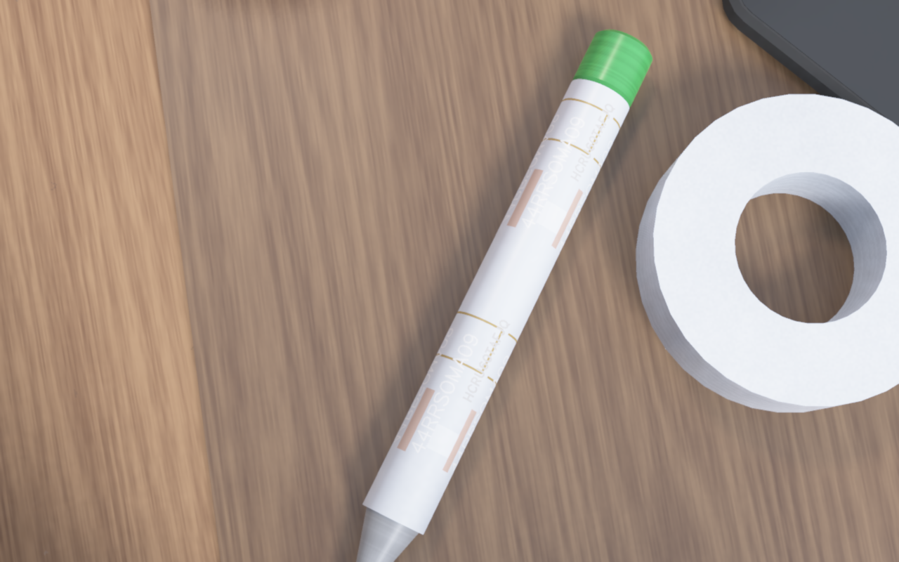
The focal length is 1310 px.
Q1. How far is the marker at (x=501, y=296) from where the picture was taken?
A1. Roughly 27.1cm.

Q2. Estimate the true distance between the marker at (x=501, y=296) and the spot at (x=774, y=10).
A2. Roughly 9.0cm.

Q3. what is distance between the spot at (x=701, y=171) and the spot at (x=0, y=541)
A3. Roughly 16.5cm.

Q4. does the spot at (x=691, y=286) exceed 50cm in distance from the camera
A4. No.

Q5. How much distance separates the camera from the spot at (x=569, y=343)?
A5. Roughly 28.4cm.

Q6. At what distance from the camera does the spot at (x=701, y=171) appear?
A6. Roughly 27.2cm.

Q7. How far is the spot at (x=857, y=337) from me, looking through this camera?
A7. Roughly 26.8cm.

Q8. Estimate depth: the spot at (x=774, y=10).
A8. Roughly 29.0cm.

